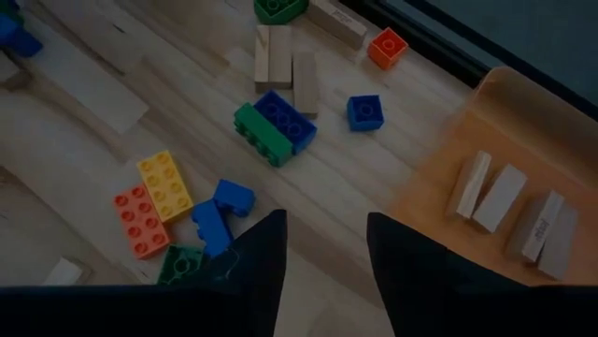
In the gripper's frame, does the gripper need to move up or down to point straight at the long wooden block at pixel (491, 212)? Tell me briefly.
Move down.
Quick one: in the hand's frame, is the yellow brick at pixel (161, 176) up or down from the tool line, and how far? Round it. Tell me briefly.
It's 2 inches down.
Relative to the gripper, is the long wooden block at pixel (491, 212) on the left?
no
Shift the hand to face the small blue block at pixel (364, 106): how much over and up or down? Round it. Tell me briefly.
Jog 2 inches right and 0 inches up.
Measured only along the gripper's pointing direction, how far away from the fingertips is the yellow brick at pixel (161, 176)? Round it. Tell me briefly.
Approx. 7 inches.
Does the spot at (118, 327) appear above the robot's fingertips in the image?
No.
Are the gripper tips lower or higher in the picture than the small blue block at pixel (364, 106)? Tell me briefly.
The gripper tips are lower in the picture.
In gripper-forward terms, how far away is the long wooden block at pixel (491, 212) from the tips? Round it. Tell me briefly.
Roughly 7 inches.
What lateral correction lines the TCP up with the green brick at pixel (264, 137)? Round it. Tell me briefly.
About 2 inches left.
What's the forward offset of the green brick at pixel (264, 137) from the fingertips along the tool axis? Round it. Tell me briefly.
Approx. 7 inches.
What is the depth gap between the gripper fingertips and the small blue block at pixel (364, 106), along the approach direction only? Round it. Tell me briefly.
Still 9 inches.
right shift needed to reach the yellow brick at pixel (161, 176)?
no
